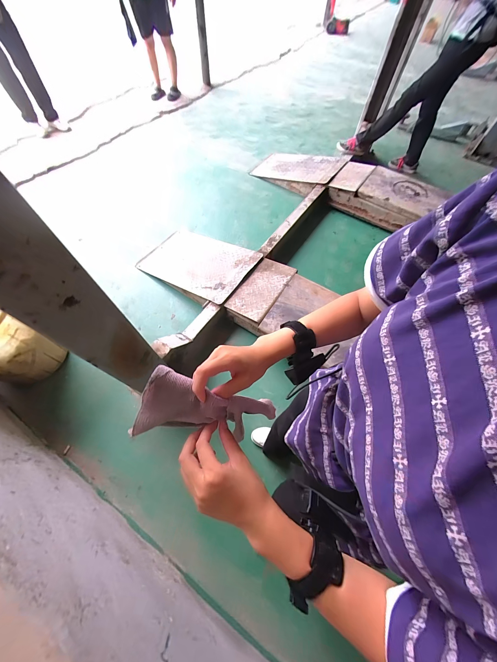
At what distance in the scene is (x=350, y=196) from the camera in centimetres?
190.1

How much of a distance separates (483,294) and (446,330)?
33mm

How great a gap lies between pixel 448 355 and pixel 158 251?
187.3 cm

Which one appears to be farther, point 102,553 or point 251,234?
point 251,234

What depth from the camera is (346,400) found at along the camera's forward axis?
290 mm

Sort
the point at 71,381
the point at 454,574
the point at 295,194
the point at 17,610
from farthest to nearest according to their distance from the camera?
1. the point at 295,194
2. the point at 71,381
3. the point at 17,610
4. the point at 454,574

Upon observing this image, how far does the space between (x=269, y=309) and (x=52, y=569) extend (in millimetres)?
1212

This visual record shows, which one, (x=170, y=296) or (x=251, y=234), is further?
(x=251, y=234)

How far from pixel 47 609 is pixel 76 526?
0.307 meters

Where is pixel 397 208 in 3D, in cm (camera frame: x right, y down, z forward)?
(111.2, -91.7, 178.7)

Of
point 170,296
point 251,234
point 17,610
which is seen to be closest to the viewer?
point 17,610

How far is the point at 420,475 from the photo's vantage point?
0.172 meters

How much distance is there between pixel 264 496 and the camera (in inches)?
11.32

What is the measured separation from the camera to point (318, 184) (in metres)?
1.989

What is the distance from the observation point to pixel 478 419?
6.00 inches

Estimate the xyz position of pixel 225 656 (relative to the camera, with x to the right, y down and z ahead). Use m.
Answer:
(-0.070, 0.990, 0.726)

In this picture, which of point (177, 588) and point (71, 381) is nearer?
point (177, 588)

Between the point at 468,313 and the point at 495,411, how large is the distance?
0.226 ft

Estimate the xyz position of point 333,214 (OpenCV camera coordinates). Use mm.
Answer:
(687, -945, 1943)

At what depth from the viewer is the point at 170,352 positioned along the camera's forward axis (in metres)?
1.147

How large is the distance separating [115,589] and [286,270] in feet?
4.927

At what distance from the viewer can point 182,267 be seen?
1626 millimetres

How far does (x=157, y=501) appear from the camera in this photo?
1125mm
